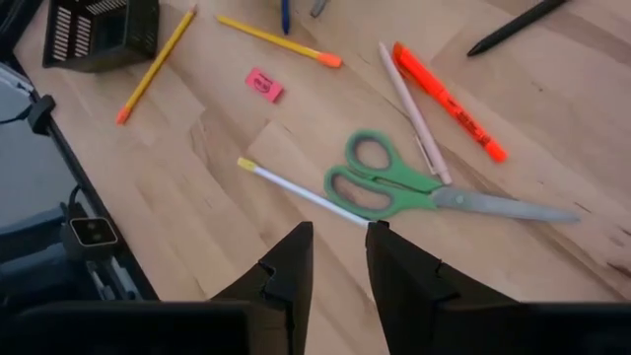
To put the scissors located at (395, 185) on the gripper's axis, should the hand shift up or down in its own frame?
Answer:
down
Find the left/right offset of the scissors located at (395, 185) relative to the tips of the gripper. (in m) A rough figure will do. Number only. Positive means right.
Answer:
0.06
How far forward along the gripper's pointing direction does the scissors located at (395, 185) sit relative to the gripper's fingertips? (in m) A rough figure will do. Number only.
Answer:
0.17
